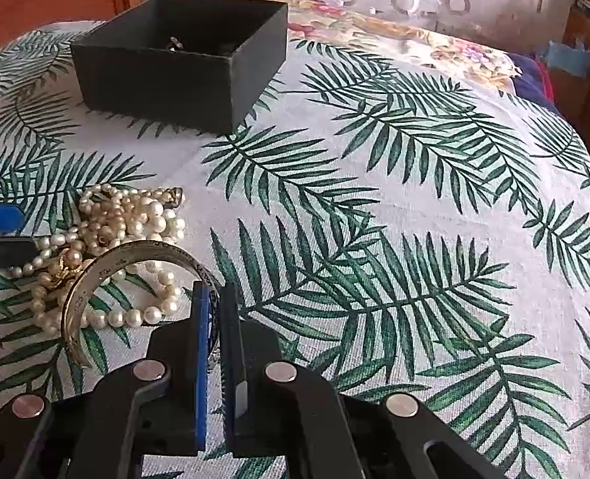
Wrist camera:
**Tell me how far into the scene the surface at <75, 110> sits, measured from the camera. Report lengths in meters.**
0.254 meters

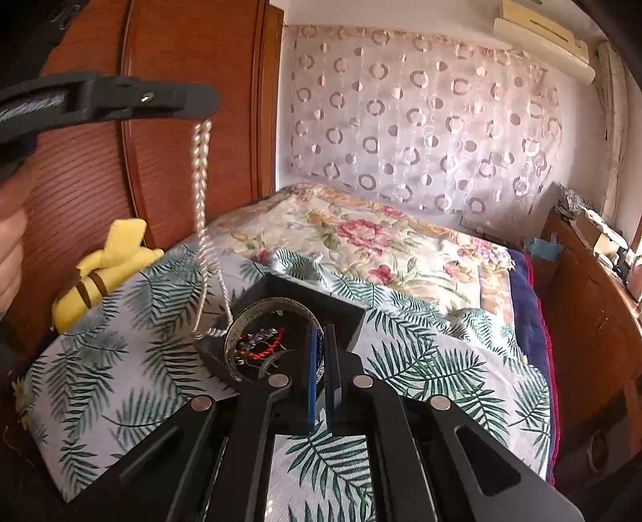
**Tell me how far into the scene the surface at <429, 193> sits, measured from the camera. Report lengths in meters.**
1.782 meters

